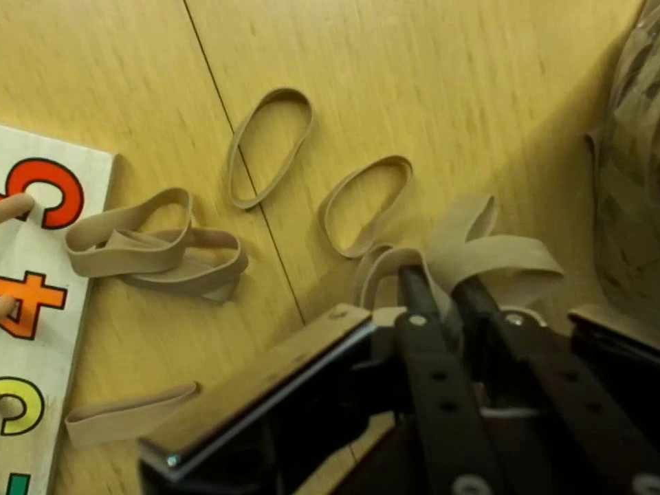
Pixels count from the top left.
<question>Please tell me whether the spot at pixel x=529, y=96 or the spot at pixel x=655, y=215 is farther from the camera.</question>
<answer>the spot at pixel x=529, y=96</answer>
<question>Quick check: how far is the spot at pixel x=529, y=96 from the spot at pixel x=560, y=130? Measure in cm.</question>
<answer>2.3 centimetres</answer>
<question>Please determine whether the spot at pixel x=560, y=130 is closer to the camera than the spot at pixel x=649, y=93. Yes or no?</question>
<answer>no</answer>
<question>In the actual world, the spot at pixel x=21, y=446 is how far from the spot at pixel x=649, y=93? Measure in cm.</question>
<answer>28.9 centimetres</answer>
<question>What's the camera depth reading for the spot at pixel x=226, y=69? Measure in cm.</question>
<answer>20.4 centimetres</answer>
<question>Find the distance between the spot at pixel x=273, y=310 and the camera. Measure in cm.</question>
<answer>23.4 centimetres</answer>
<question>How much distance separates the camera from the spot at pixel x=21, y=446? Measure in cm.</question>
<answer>22.0 centimetres</answer>
